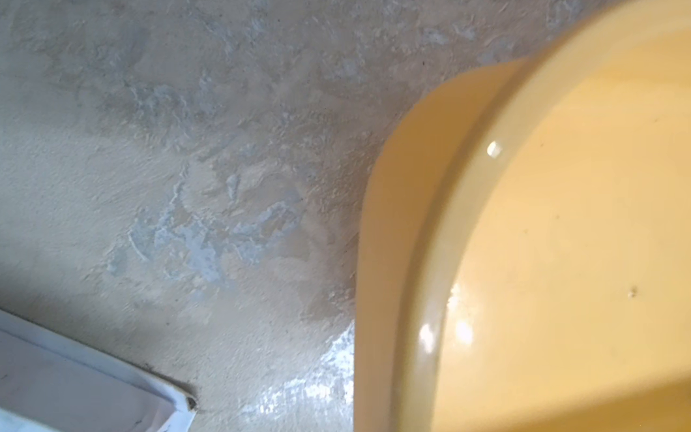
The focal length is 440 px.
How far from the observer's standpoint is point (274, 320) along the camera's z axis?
0.630ft

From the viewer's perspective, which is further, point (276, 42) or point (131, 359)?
point (131, 359)

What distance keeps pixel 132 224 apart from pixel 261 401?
0.286 ft

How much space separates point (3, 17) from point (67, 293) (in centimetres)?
9.5

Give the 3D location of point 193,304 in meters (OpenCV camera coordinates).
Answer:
(-0.060, 0.034, 0.191)

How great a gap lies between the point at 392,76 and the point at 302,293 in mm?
92

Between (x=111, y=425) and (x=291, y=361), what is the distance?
6.6 centimetres

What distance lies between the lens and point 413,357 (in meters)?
0.065

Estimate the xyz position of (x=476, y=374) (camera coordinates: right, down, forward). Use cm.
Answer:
(5.1, 5.7, 16.2)

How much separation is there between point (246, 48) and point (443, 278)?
0.139 m

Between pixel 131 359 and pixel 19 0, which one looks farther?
pixel 131 359

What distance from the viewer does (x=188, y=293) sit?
19.0cm

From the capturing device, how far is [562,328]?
0.546ft

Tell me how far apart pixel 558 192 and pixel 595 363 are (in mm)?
78

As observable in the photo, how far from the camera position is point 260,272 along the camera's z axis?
7.42 inches

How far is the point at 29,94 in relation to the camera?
178 mm

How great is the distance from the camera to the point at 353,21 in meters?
0.172

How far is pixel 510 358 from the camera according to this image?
16.4 cm

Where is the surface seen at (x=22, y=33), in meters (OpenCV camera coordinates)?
(-0.112, -0.060, 0.175)

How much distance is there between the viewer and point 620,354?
0.577 feet
